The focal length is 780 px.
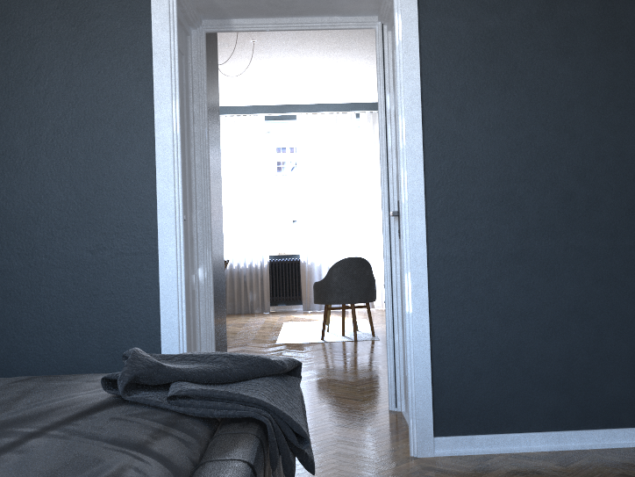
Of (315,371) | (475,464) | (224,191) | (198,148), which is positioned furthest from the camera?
(224,191)

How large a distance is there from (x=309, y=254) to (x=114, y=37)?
756cm

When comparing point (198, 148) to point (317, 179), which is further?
point (317, 179)

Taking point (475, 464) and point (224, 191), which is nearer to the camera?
point (475, 464)

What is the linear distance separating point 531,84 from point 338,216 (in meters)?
7.48

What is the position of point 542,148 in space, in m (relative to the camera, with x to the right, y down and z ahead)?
(1.01, -0.41, 3.46)

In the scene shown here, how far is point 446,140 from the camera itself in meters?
3.46

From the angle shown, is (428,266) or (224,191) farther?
(224,191)

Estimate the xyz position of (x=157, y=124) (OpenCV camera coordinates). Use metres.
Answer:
(-0.70, -0.50, 3.42)

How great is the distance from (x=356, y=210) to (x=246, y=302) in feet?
6.57

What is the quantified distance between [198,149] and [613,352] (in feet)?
7.91

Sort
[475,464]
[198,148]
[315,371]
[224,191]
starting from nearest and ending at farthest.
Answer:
[475,464]
[198,148]
[315,371]
[224,191]

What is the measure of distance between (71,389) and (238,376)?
1.33 ft

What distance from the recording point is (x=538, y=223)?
3457 millimetres

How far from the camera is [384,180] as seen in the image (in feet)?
14.4

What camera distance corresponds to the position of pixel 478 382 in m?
3.45

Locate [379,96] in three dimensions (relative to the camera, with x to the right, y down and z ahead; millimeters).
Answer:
(352, -809, 4404)

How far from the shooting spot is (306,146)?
10938mm

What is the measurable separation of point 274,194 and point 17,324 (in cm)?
799

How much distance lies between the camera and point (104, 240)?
3.45 meters

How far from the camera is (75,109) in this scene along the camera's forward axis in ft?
11.3

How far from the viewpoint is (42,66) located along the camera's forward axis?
11.3 ft

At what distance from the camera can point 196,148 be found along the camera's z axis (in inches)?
172
